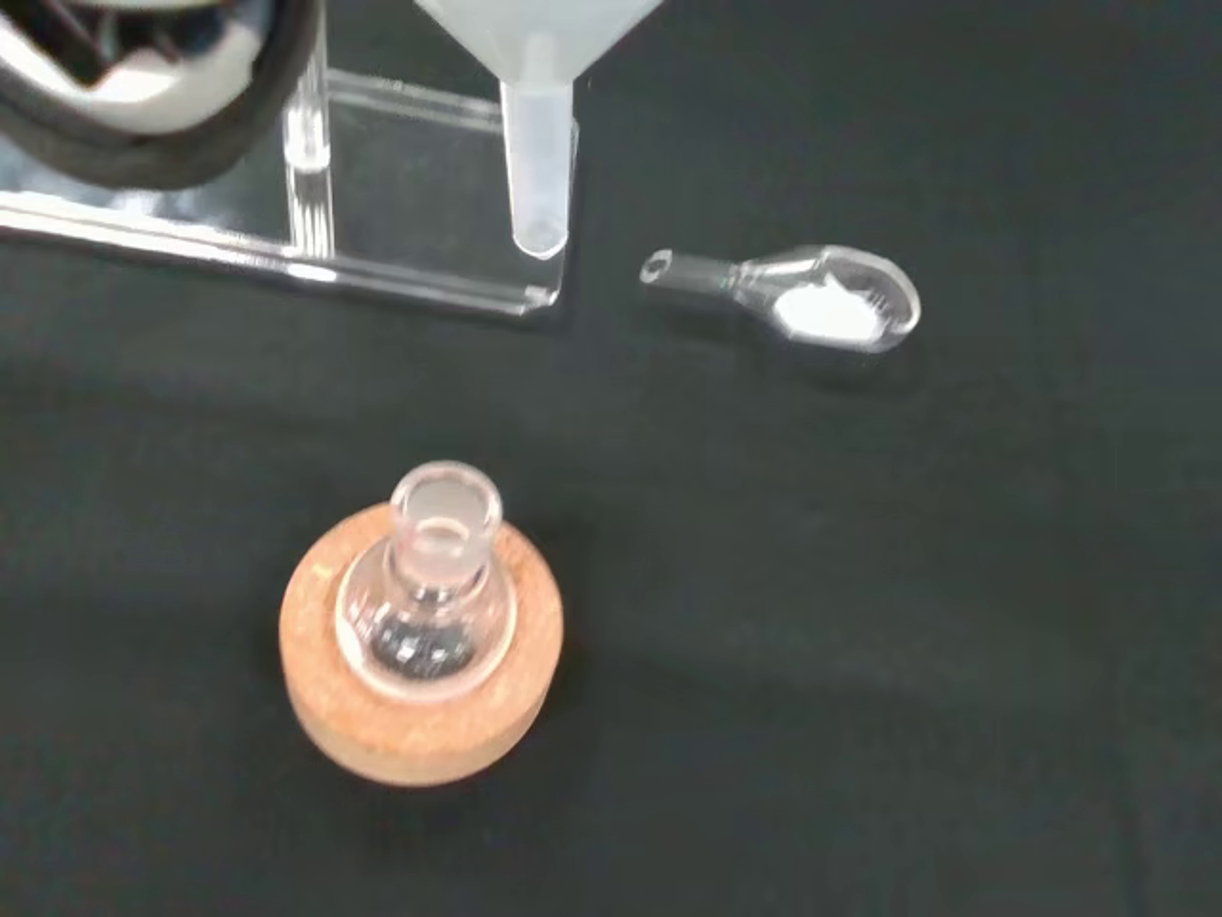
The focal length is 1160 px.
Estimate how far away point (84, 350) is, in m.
0.39
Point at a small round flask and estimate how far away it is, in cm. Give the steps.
Location: (426, 606)
Edges: (380, 690), (497, 491)
Size in pixels = √((497 − 380)² + (690 − 491)²) = 231 px
True size ≈ 6.3 cm
Distance from the camera = focal length × true size ÷ size in pixels = 1160 × 6.3 ÷ 231 = 31.6 cm
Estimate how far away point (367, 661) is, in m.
0.31
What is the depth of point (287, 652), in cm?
31.4
